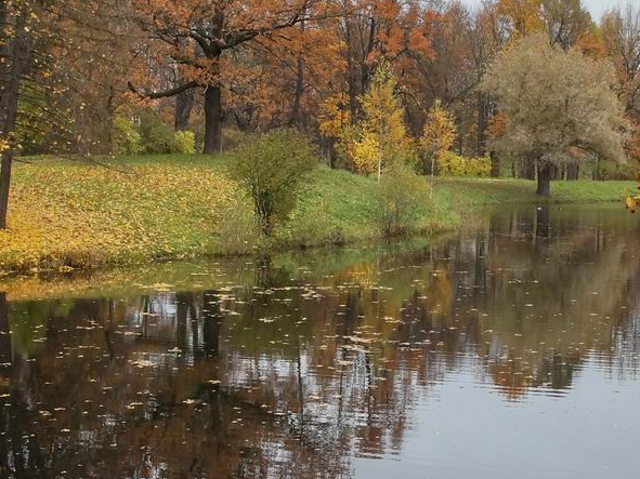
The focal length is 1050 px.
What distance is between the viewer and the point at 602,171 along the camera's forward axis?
213 ft

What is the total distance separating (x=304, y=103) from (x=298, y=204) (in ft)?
66.0

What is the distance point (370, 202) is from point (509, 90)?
18052 millimetres

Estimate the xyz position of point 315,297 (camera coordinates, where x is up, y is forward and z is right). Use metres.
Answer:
(-1.08, 19.35, -0.06)

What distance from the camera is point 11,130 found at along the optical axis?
23466 millimetres

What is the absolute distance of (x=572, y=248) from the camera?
3026 cm

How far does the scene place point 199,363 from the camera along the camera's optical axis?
13.4 m

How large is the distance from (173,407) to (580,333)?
7.39 metres

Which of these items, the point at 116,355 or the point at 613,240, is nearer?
the point at 116,355

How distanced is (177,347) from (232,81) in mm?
23688

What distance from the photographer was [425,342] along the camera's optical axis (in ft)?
50.0

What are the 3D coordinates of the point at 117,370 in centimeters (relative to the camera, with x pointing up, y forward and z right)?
(-159, 1296, -243)

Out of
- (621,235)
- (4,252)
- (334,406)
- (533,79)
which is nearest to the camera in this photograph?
(334,406)

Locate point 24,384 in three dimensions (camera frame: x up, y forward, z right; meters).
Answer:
(-1.62, 12.07, -3.28)

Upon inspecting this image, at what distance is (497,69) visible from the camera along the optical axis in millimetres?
51161

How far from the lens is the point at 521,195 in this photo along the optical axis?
55564 millimetres

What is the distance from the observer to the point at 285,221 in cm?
2770

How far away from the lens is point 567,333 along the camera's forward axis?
1602cm

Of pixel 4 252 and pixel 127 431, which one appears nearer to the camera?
pixel 127 431

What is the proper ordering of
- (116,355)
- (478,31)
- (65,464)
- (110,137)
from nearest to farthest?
(65,464) → (116,355) → (110,137) → (478,31)

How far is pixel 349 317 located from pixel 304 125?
36661 millimetres

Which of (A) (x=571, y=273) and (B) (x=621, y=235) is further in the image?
(B) (x=621, y=235)

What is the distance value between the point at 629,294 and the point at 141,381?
11.5m
